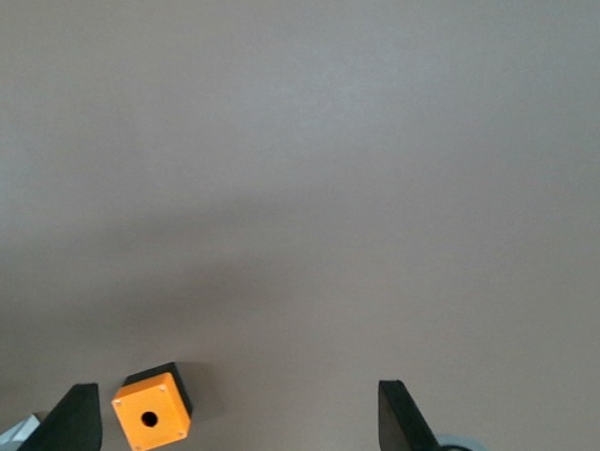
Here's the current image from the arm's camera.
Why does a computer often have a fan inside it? The fan moves air through the computer to keep its parts from getting too hot.
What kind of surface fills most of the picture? It is a plain, smooth grey surface.
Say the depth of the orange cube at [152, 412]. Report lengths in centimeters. 58.9
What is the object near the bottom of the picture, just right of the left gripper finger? An orange and black box
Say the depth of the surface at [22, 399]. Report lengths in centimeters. 62.3
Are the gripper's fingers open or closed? Open
